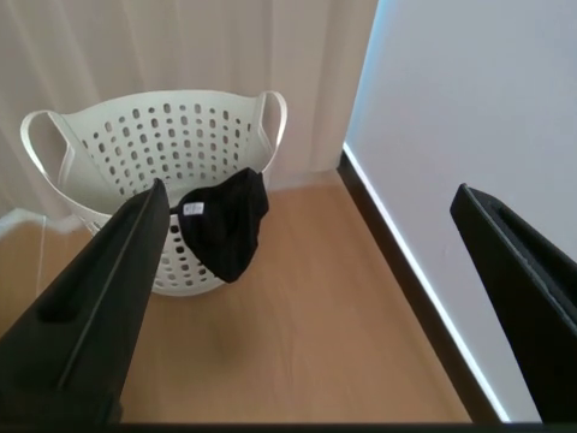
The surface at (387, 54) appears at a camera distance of 84 cm.
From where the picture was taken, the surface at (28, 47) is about 72 cm away.
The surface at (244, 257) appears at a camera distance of 68 cm.
